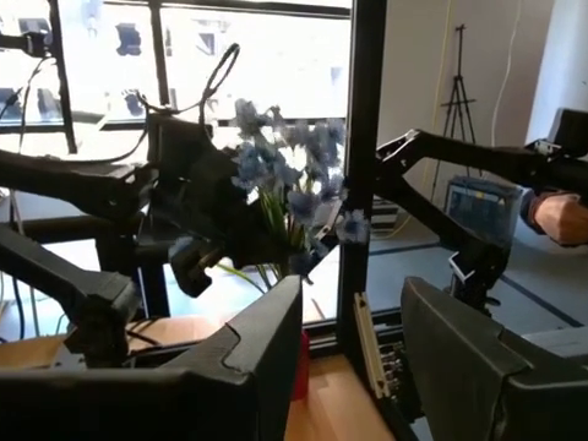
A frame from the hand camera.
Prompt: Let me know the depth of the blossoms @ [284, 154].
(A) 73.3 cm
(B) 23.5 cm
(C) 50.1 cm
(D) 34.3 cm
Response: D

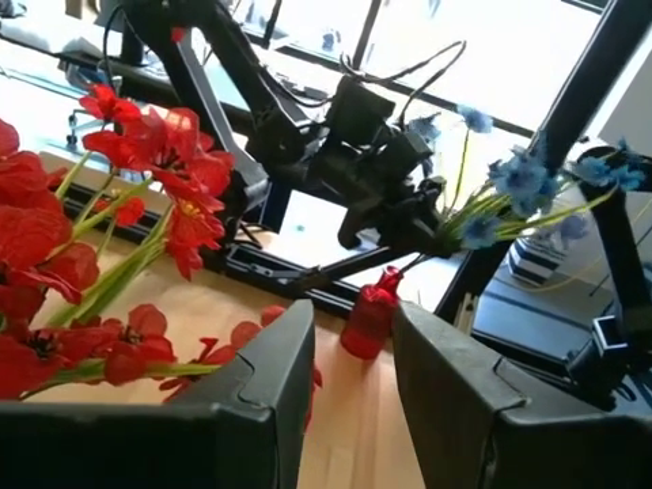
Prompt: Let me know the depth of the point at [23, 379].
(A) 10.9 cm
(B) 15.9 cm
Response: A

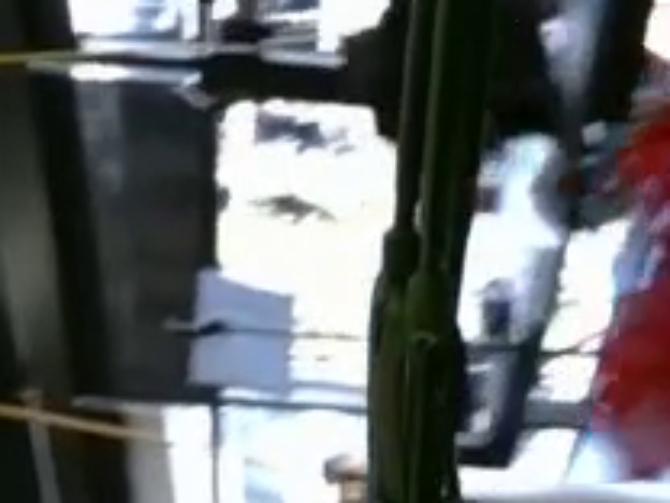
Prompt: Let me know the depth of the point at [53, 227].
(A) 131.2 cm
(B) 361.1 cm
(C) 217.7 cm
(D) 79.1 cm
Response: B

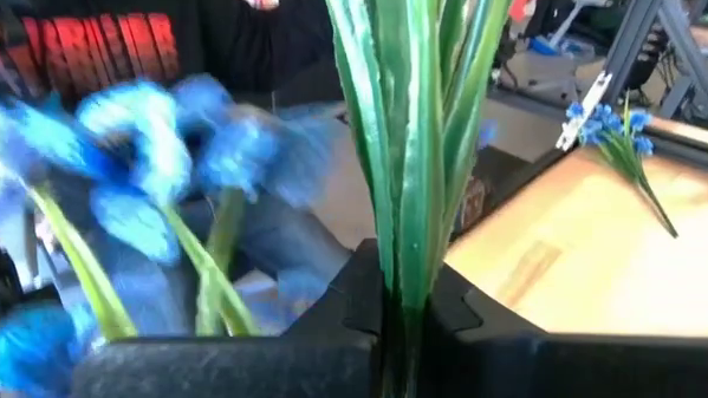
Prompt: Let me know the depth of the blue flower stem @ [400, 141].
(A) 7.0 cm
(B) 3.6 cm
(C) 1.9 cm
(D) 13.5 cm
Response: A

